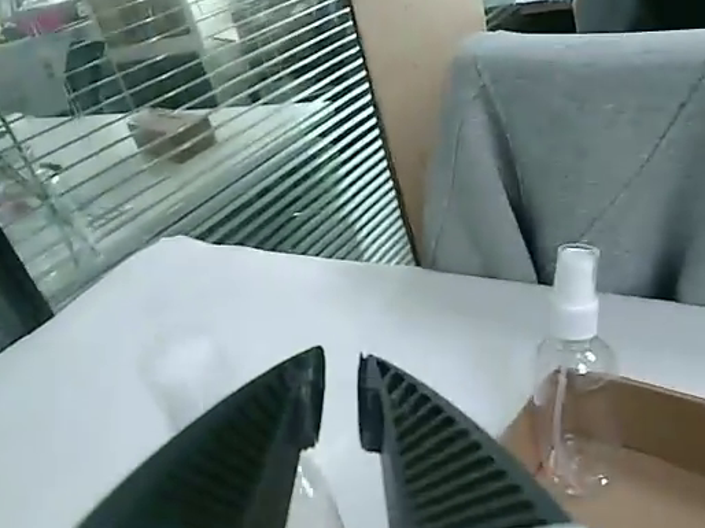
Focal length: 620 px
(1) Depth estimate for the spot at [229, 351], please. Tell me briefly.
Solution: In this image, the depth of the spot at [229, 351] is roughly 52.7 centimetres.
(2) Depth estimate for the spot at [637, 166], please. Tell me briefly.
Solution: In this image, the depth of the spot at [637, 166] is roughly 42.3 centimetres.
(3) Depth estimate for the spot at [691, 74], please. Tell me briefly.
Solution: In this image, the depth of the spot at [691, 74] is roughly 36.3 centimetres.
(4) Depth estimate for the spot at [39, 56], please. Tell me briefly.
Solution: In this image, the depth of the spot at [39, 56] is roughly 71.4 centimetres.
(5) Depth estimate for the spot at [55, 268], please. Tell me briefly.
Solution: In this image, the depth of the spot at [55, 268] is roughly 74.0 centimetres.
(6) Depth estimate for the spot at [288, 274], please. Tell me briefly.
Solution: In this image, the depth of the spot at [288, 274] is roughly 60.5 centimetres.
